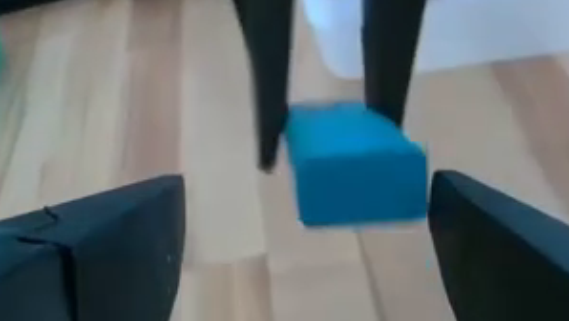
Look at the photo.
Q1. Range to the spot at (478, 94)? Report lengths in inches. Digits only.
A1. 13.7

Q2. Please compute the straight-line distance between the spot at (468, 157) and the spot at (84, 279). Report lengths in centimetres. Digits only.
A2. 27.9

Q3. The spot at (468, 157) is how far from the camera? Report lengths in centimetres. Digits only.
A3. 32.1

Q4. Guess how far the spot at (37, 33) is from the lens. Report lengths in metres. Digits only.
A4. 0.484

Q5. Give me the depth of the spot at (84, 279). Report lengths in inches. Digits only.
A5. 2.6

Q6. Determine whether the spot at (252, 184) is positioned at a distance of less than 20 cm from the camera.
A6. No.

